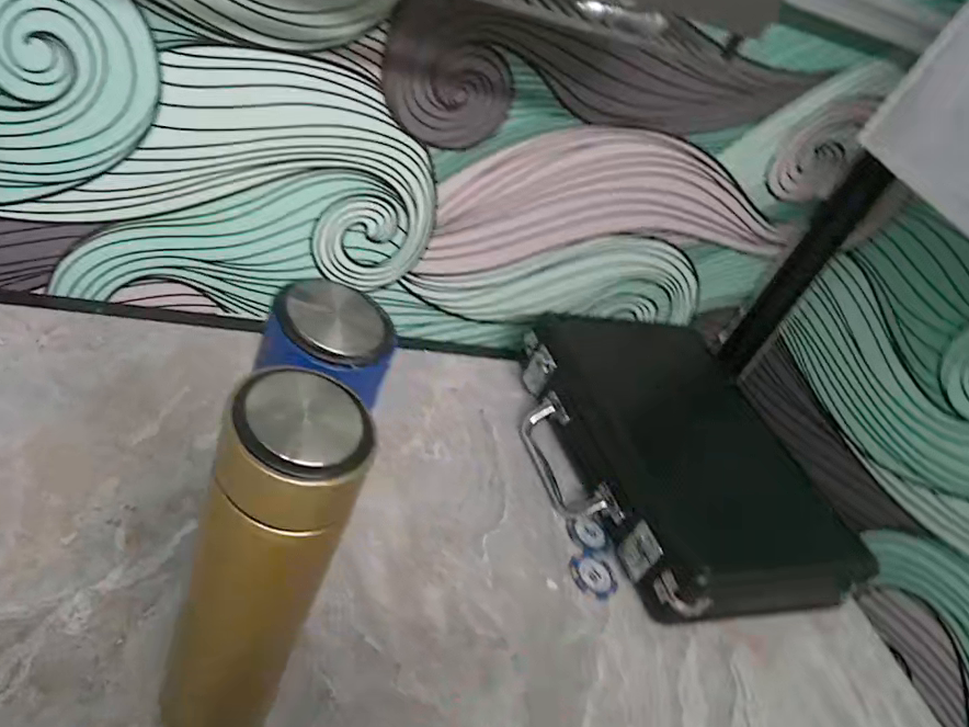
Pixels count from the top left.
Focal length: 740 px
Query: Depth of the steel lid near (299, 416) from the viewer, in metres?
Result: 0.300 m.
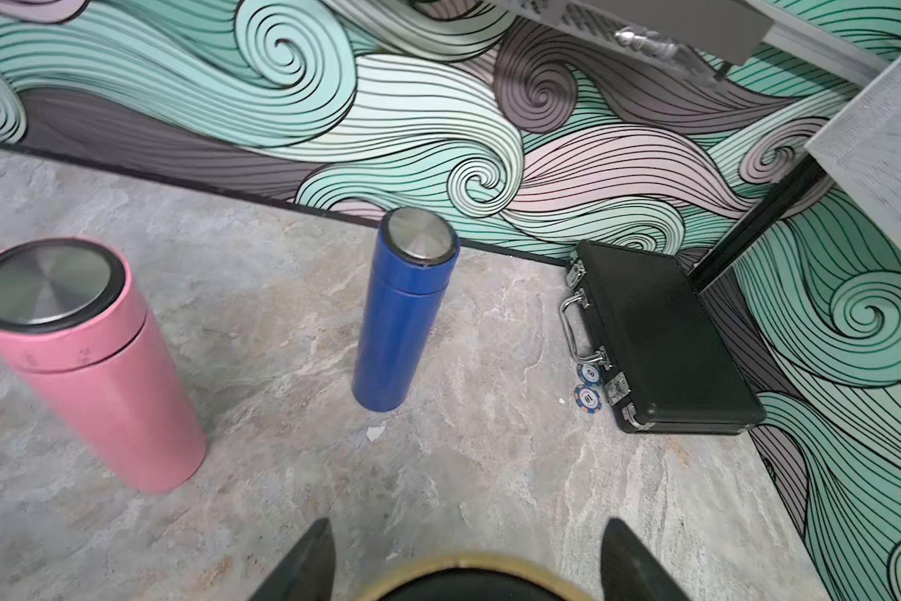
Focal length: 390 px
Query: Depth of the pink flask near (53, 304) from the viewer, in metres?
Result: 0.190 m.
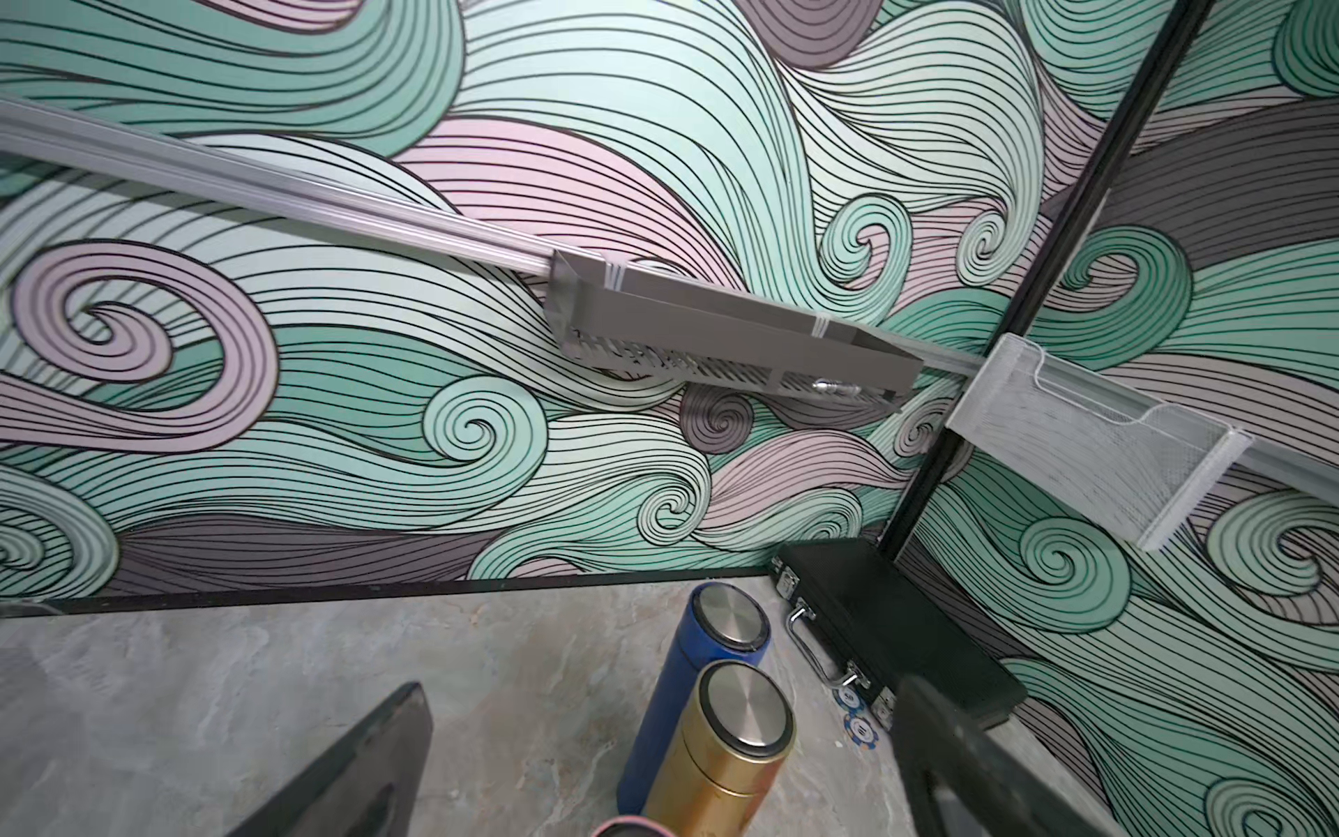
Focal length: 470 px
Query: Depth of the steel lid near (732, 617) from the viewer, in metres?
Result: 0.338 m.
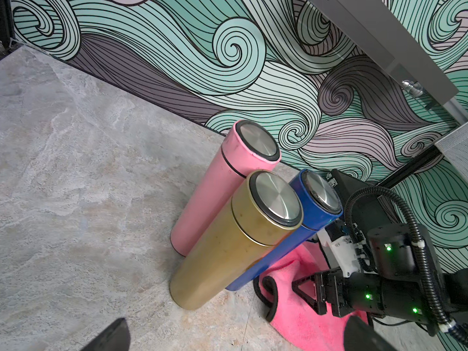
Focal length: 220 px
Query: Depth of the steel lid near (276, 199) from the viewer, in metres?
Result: 0.188 m.
